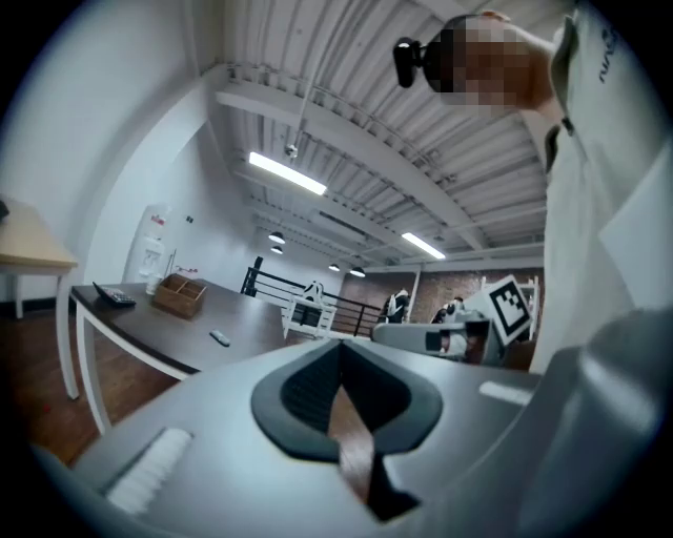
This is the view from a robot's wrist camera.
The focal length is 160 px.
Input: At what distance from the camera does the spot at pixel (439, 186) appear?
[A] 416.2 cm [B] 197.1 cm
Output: B
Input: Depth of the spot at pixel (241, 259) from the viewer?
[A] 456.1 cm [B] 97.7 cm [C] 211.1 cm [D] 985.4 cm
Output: A
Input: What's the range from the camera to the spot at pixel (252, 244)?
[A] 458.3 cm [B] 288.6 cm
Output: A
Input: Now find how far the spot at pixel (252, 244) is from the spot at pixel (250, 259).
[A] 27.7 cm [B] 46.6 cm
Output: B
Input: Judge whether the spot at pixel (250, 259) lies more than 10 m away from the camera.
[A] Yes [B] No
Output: B
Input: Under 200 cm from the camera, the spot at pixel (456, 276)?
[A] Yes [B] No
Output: B
